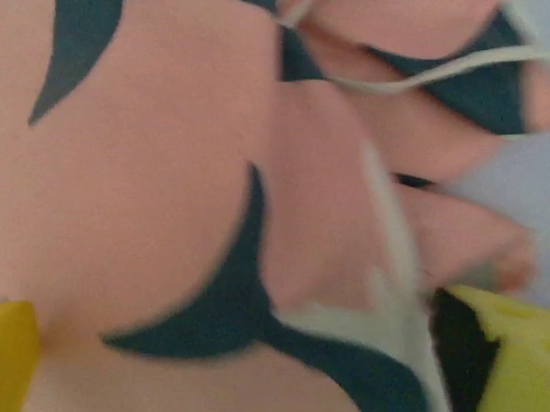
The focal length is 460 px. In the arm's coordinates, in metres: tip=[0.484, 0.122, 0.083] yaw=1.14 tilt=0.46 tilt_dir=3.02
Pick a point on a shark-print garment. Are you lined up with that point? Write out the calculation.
Shark-print garment: pixel (174, 98)
Spot straight below the gripper: (233, 311)
Error right in the picture ≈ -0.010 m
Error up in the picture ≈ 0.044 m
Picture right, in the arm's axes = (cos(yaw), sin(yaw)) = (cos(1.14), sin(1.14)) = (0.418, 0.909)
Picture up, in the arm's axes = (-sin(yaw), cos(yaw)) = (-0.909, 0.418)
Move = error right × picture right + error up × picture up = -0.010 × (0.418, 0.909) + 0.044 × (-0.909, 0.418) = (-0.044, 0.009) m
New position = tip + move = (0.484, 0.122) + (-0.044, 0.009) = (0.440, 0.131) m
Distance to move = √((-0.044)² + 0.009²) = 0.045 m
Lined up (within 0.02 m)? 0.045 ≥ 0.02, so no
